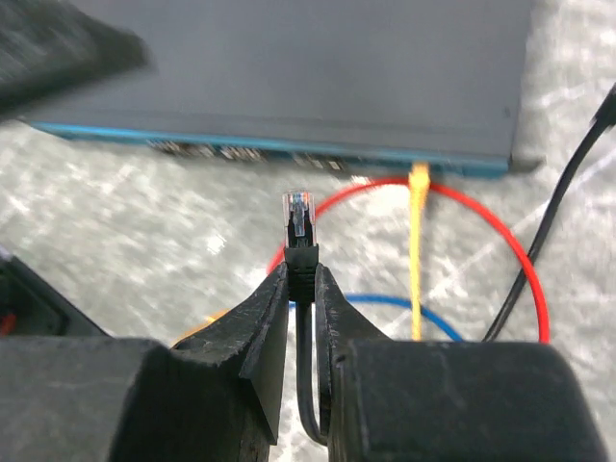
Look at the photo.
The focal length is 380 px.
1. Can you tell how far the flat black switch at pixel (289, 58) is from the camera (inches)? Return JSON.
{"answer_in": 11.5}
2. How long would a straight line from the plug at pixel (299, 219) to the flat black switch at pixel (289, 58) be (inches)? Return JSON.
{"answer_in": 7.8}
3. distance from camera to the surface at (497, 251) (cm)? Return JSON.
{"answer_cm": 27.3}
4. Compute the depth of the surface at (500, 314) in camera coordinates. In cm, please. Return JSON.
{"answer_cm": 26.7}
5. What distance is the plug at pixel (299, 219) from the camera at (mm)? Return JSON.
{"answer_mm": 145}
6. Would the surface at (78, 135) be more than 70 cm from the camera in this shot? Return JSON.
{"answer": false}
